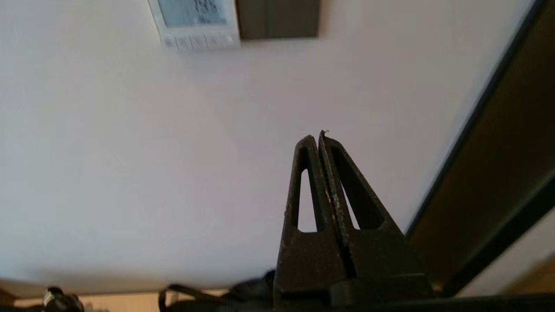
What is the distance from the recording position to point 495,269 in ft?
2.682

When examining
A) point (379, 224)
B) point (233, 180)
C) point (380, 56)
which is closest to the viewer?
point (379, 224)

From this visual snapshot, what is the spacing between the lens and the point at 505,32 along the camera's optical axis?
1.121 ft

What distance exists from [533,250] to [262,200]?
760mm

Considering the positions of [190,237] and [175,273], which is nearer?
[190,237]

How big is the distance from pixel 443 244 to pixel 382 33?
0.606 meters

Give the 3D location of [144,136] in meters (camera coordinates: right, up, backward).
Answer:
(-0.209, 0.032, -0.429)

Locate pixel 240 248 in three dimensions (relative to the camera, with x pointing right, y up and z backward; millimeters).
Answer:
(-93, -215, -661)

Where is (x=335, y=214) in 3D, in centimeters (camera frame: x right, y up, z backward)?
(1.8, -1.8, -8.9)

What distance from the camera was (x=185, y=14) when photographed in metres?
0.299

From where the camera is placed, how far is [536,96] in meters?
0.407

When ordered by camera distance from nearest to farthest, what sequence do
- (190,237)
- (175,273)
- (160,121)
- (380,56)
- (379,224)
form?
(379,224)
(380,56)
(160,121)
(190,237)
(175,273)

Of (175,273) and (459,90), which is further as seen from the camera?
(175,273)

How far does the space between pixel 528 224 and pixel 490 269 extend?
259mm

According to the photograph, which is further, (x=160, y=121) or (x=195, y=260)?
(x=195, y=260)

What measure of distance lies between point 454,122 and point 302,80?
0.252 m

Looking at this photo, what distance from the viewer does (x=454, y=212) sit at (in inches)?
23.95

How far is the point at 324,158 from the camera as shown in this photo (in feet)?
0.364

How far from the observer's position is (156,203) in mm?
537

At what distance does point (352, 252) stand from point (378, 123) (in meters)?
0.386

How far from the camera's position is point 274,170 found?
490 mm

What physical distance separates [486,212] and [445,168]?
0.770ft

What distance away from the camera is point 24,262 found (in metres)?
0.670
